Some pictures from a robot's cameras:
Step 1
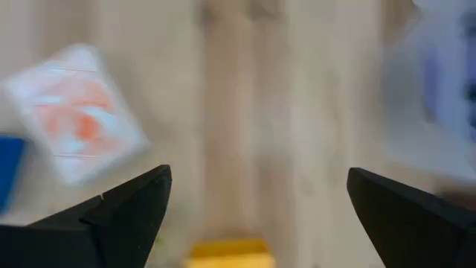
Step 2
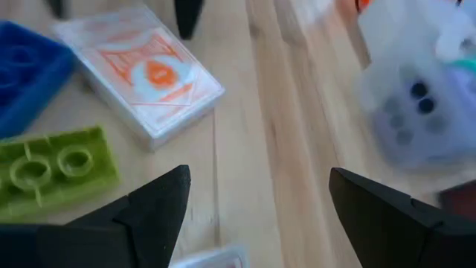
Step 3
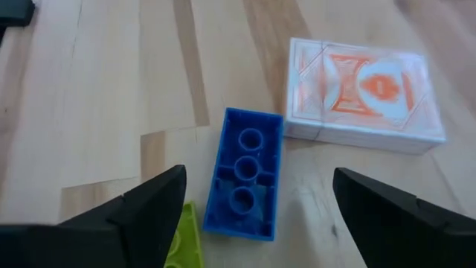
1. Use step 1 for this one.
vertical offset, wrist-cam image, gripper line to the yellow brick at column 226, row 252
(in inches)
Nudge it 3.8 inches down.
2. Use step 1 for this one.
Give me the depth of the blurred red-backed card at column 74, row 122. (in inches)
Somewhere near 7.3 inches.
